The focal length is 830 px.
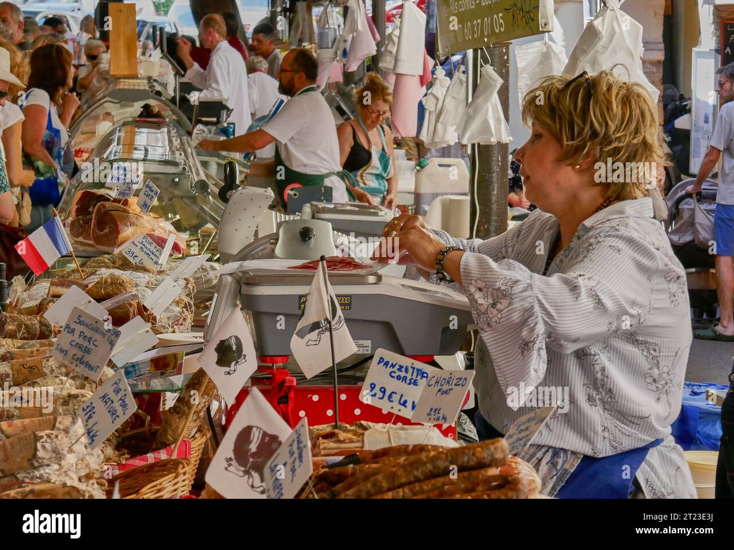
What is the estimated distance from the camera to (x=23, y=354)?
7.39 feet

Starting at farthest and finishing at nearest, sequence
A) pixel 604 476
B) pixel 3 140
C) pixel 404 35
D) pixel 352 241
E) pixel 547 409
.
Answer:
pixel 404 35
pixel 3 140
pixel 352 241
pixel 604 476
pixel 547 409

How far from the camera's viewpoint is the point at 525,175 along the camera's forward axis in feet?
6.73

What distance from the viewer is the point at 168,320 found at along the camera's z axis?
2.86 meters

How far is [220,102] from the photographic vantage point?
7775mm

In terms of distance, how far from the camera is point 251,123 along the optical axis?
25.3 ft

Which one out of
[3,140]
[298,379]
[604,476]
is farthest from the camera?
[3,140]

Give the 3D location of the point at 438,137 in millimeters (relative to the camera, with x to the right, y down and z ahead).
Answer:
(567, -1094, 6574)

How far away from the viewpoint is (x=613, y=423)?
183cm

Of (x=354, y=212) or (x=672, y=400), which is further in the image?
(x=354, y=212)

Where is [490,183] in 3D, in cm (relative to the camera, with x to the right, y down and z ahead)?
(61, -45, 409)

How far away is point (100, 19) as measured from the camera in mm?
8175

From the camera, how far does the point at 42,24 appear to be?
358 inches

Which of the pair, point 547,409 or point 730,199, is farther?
point 730,199

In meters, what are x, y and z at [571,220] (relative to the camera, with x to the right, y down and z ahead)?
(0.50, -0.13, 2.02)

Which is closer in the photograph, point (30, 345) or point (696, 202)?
point (30, 345)

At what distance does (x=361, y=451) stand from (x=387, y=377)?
199 millimetres

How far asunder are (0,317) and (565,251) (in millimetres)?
1721

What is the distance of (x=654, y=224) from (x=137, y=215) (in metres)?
2.46

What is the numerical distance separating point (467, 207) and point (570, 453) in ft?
13.0

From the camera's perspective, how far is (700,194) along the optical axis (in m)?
7.13

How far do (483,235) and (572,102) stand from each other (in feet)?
7.40

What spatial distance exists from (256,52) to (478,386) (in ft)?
26.1
